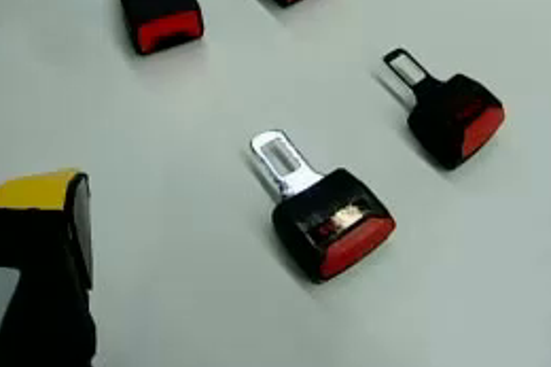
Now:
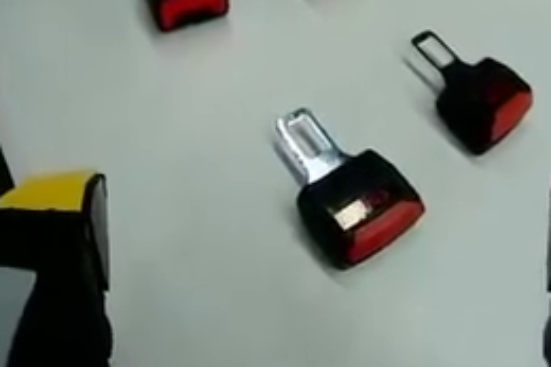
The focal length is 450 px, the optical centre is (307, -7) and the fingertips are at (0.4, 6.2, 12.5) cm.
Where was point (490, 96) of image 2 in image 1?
[461, 113]
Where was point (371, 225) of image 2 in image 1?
[344, 241]
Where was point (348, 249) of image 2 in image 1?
[322, 264]
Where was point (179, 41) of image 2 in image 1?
[156, 64]
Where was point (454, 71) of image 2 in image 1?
[426, 88]
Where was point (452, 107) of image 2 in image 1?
[423, 123]
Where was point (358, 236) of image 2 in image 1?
[331, 252]
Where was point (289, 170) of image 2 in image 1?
[264, 188]
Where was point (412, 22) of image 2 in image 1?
[384, 39]
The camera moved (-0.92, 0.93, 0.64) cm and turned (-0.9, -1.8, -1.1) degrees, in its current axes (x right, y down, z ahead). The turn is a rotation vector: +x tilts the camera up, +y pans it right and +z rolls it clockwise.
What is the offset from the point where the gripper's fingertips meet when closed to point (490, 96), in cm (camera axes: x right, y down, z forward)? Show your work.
Match in image 1: (461, 113)
Lens distortion: too large to triangulate
Depth by eye ≈ 24.5 cm
Right of the camera ≈ 10.8 cm
Down from the camera ≈ 6.1 cm
Offset = (right, down, depth) − fingertips = (10.8, 6.1, 24.5) − (0.4, 6.2, 12.5) = (10.4, -0.1, 12.0) cm
Is that point where the fingertips would close? no
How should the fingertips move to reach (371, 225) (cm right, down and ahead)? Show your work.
Match in image 1: (344, 241)
Lens distortion: too large to triangulate
Depth by eye ≈ 19.0 cm
Right of the camera ≈ 3.0 cm
Down from the camera ≈ 10.9 cm
Offset = (right, down, depth) − fingertips = (3.0, 10.9, 19.0) − (0.4, 6.2, 12.5) = (2.6, 4.7, 6.5) cm
Is that point where the fingertips would close? no
